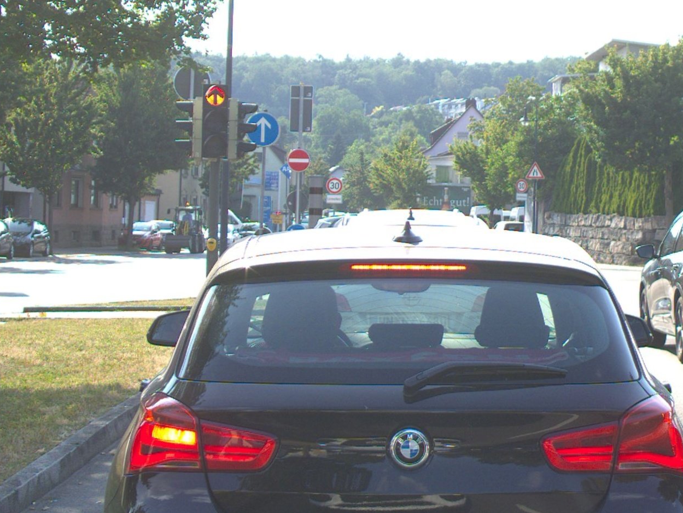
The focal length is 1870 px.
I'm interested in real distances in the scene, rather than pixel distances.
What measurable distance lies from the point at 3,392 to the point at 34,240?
58631mm

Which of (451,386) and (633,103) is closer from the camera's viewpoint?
(451,386)

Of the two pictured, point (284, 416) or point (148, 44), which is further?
point (148, 44)

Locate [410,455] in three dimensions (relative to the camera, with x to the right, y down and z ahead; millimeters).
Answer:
(180, 514, 4870)

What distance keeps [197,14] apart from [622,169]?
57.4 metres

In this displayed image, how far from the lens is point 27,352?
18856 mm

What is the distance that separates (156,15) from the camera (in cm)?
1959

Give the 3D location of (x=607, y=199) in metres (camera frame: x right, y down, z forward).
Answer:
(10.75, -2.30, 75.43)

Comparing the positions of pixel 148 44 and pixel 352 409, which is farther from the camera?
pixel 148 44

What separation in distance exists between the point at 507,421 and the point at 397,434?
29 centimetres

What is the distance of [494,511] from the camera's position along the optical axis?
4857 mm

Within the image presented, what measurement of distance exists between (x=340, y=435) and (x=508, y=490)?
460 millimetres

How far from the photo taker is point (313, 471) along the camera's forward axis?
4876mm

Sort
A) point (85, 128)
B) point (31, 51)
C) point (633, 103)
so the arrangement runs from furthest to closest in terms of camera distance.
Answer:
point (85, 128) > point (633, 103) > point (31, 51)

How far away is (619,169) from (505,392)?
230 feet

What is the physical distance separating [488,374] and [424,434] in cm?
41

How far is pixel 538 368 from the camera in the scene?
5416 millimetres

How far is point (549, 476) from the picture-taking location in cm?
488

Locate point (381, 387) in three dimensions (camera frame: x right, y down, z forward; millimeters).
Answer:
(108, 346, 4998)

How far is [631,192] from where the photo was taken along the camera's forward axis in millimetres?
71338

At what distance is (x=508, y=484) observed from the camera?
489 centimetres

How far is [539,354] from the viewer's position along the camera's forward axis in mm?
5490

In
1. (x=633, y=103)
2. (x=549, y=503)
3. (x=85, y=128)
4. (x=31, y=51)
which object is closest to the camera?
(x=549, y=503)
